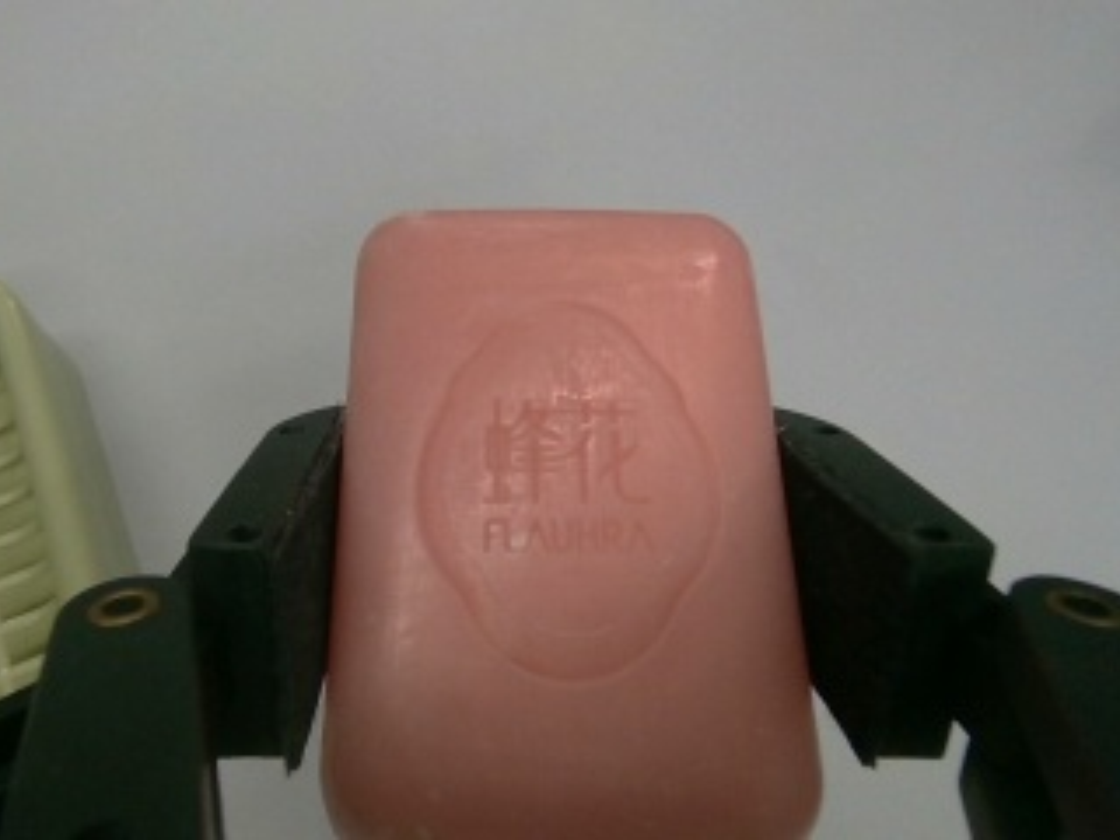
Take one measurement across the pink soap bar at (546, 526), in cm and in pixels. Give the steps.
Actual size ~ 4.8 cm
Edge pixels: (341, 526), (785, 526)
Size in the image = 785 - 341 = 444 px
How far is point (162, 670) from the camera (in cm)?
5.8
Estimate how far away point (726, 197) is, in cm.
25.0
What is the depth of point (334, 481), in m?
0.09
